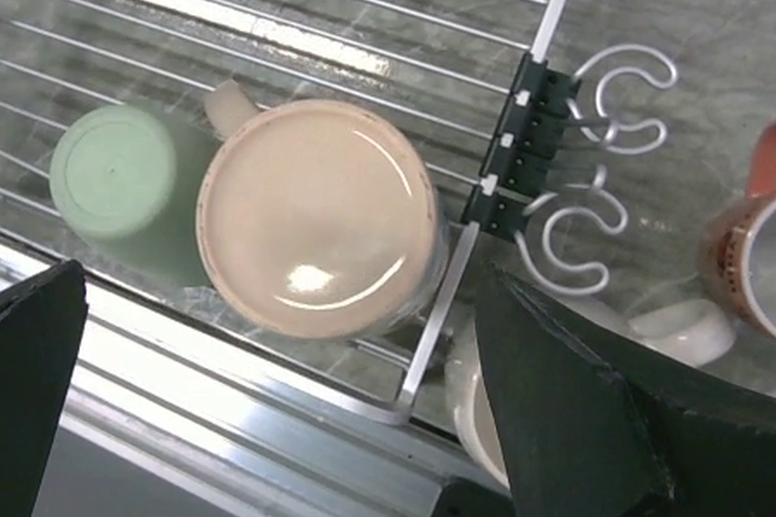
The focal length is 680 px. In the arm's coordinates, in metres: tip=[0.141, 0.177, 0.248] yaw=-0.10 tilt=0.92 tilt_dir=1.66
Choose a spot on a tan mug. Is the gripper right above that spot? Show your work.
Tan mug: at (318, 220)
Where the gripper would land: (331, 264)
Gap right in the picture ≈ -0.004 m
Gap up in the picture ≈ 0.014 m
Picture right, in the arm's axes = (cos(yaw), sin(yaw)) = (cos(-0.10), sin(-0.10)) = (0.995, -0.100)
Picture up, in the arm's axes = (-sin(yaw), cos(yaw)) = (0.100, 0.995)
Move = gap right * picture right + gap up * picture up = -0.004 * (0.995, -0.100) + 0.014 * (0.100, 0.995) = (-0.003, 0.014) m
Goal = tip + move = (0.141, 0.177) + (-0.003, 0.014) = (0.138, 0.191) m
Length of the move = sqrt((-0.003)^2 + 0.014^2) = 0.014 m
Lined up (within 0.02 m)? 0.014 < 0.02, so yes
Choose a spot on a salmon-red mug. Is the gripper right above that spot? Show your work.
Salmon-red mug: at (771, 255)
Where the gripper would land: (331, 264)
Gap right in the picture ≈ 0.187 m
Gap up in the picture ≈ -0.003 m
Picture right, in the arm's axes = (cos(yaw), sin(yaw)) = (cos(-0.10), sin(-0.10)) = (0.995, -0.100)
Picture up, in the arm's axes = (-sin(yaw), cos(yaw)) = (0.100, 0.995)
Move = gap right * picture right + gap up * picture up = 0.187 * (0.995, -0.100) + (-0.003) * (0.100, 0.995) = (0.186, -0.022) m
Goal = tip + move = (0.141, 0.177) + (0.186, -0.022) = (0.327, 0.155) m
Length of the move = sqrt(0.186^2 + (-0.022)^2) = 0.187 m
Lined up (within 0.02 m)? 0.187 >= 0.02, so no
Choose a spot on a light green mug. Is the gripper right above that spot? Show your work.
Light green mug: at (128, 182)
Where the gripper would land: (331, 264)
Gap right in the picture ≈ -0.084 m
Gap up in the picture ≈ 0.027 m
Picture right, in the arm's axes = (cos(yaw), sin(yaw)) = (cos(-0.10), sin(-0.10)) = (0.995, -0.100)
Picture up, in the arm's axes = (-sin(yaw), cos(yaw)) = (0.100, 0.995)
Move = gap right * picture right + gap up * picture up = -0.084 * (0.995, -0.100) + 0.027 * (0.100, 0.995) = (-0.081, 0.035) m
Goal = tip + move = (0.141, 0.177) + (-0.081, 0.035) = (0.060, 0.212) m
Length of the move = sqrt((-0.081)^2 + 0.035^2) = 0.088 m
Lined up (within 0.02 m)? 0.088 >= 0.02, so no
